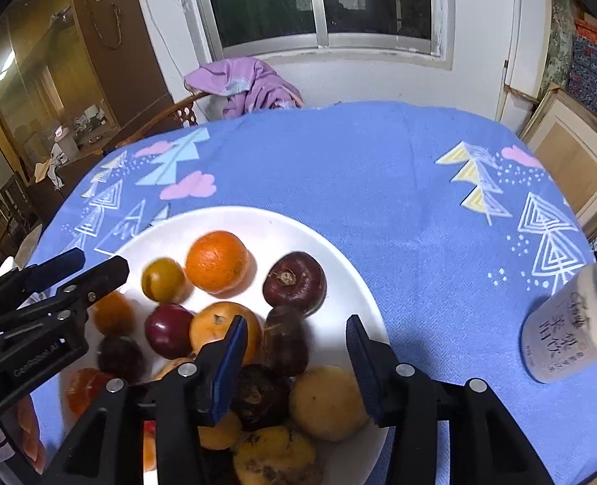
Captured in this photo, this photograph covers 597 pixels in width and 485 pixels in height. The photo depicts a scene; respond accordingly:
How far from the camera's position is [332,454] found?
102mm

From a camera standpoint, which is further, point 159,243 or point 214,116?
point 214,116

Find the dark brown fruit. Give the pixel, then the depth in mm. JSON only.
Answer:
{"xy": [286, 339], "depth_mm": 123}

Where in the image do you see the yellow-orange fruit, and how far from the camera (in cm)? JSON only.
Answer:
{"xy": [164, 280], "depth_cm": 16.6}

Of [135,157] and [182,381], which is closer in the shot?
[182,381]

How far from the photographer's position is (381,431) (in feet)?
0.309

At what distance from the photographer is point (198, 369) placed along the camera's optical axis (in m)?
0.070

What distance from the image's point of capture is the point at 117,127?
815 mm

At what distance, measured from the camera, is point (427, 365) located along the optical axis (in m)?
0.141

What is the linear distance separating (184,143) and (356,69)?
0.931 metres

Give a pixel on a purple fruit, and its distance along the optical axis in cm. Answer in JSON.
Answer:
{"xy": [294, 281], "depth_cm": 15.9}

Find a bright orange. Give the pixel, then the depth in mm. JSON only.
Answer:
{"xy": [218, 262], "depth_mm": 160}

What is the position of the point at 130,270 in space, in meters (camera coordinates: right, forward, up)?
(-0.152, 0.195, -0.024)

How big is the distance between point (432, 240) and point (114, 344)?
26.0 centimetres

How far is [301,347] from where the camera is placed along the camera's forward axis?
4.87 inches

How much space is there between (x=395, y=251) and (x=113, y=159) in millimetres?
561

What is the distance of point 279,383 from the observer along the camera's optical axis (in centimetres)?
12.2

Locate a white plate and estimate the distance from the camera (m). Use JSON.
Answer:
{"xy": [350, 273], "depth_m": 0.152}

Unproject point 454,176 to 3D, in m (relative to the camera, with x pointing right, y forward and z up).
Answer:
(0.173, 0.241, 0.076)

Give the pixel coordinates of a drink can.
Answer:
(574,327)

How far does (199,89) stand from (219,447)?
1.073 m

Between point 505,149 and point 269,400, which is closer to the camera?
point 269,400

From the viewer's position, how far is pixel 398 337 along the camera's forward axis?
0.156 metres
